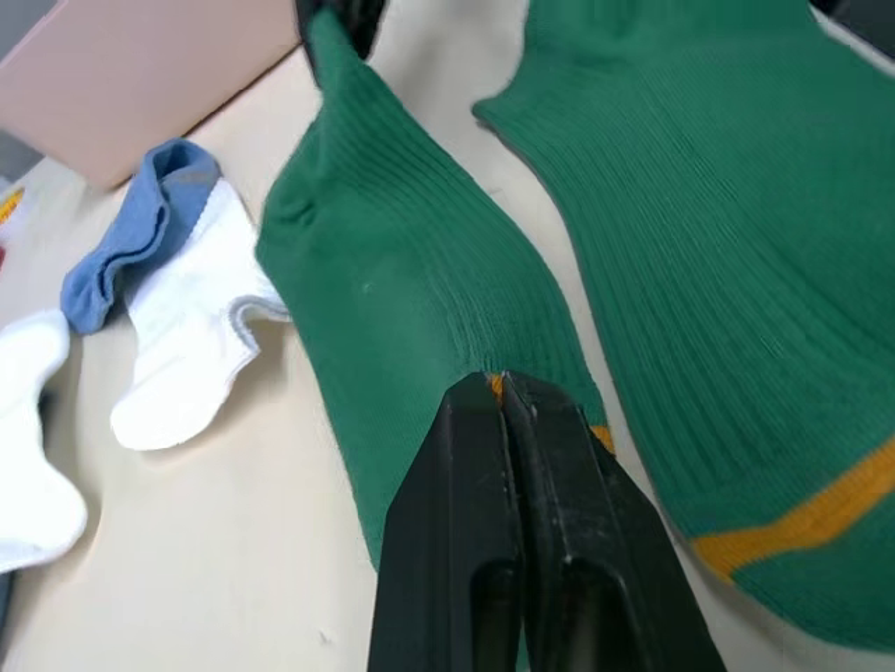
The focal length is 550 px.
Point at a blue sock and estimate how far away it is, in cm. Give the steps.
Position in the image: (172, 185)
Edge pixels: (78, 331), (199, 147)
Apparent size = sqrt((199 - 78)^2 + (331 - 147)^2) = 220 px
True size: about 12.9 cm
Distance = focal length * true size / apparent size = 550 * 12.9 / 220 = 32.2 cm
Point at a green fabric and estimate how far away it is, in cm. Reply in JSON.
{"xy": [411, 286], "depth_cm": 15.9}
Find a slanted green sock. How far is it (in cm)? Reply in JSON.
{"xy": [709, 143], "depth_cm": 13.2}
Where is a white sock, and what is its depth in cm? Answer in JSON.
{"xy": [42, 507], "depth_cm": 20.9}
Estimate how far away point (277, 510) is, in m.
0.154
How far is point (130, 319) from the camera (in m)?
0.280
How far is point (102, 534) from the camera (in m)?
0.195
